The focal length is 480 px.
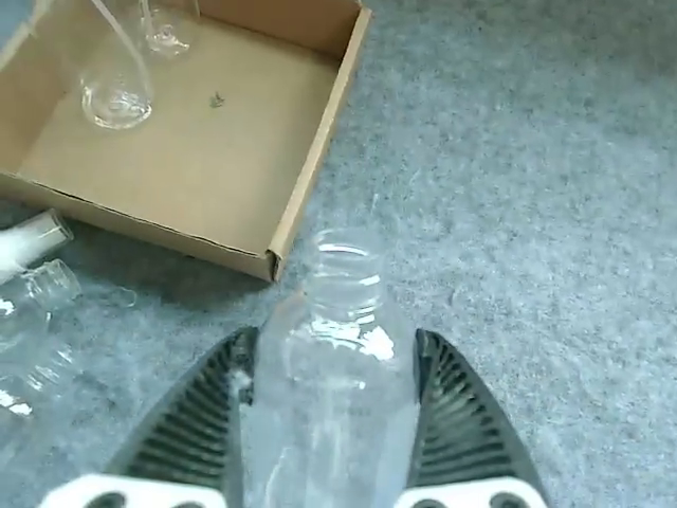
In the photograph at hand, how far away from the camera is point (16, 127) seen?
23.4 centimetres

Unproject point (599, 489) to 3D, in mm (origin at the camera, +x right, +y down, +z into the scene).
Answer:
(116, 109, 222)

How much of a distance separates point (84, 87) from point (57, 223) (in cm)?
9.0

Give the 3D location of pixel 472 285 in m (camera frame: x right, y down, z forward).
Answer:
(0.064, 0.016, 0.251)

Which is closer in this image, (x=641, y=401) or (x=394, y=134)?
(x=641, y=401)

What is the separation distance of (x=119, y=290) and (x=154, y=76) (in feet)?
0.415

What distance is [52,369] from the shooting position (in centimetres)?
21.1

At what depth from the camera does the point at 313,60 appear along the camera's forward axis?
290mm

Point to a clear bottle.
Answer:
(333, 318)

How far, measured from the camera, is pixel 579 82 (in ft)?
1.030

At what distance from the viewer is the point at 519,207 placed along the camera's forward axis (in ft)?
0.894

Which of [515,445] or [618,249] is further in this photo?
[618,249]

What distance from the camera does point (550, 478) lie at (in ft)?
0.726

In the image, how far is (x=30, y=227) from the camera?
0.715ft

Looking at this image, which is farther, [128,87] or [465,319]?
[128,87]

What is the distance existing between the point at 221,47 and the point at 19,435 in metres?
0.227

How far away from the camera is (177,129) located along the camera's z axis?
0.262 meters
